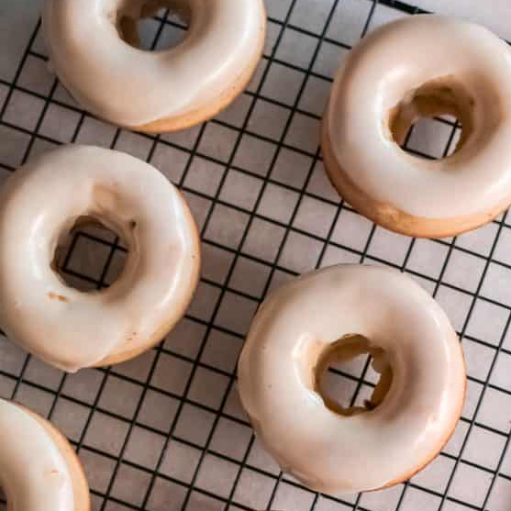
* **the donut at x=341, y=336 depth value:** 21.8 inches
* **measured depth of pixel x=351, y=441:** 21.4 inches
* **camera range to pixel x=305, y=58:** 23.3 inches
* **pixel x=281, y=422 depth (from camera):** 21.4 inches
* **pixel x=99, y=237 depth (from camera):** 23.0 inches
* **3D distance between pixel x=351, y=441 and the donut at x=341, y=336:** 1.5 inches
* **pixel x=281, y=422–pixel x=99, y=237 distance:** 4.1 inches
